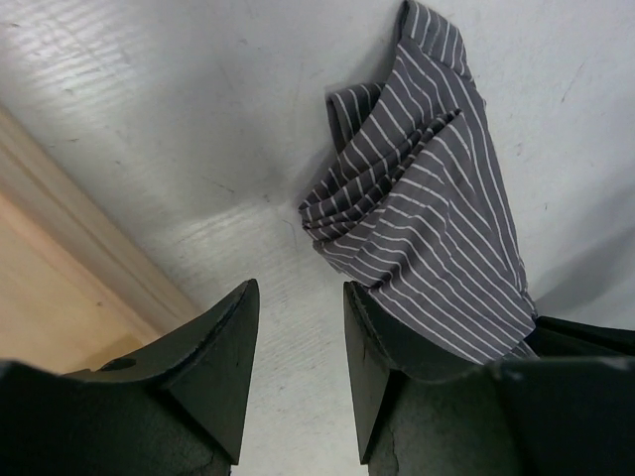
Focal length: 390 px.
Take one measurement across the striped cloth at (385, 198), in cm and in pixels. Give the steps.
Actual span ~ 10.7 cm
Edges: (302, 219), (499, 171)
Span in the image = sqrt((499 - 302)**2 + (219 - 171)**2) = 203 px
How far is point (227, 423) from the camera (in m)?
0.096
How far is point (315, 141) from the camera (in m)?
0.181
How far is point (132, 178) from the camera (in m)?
0.162
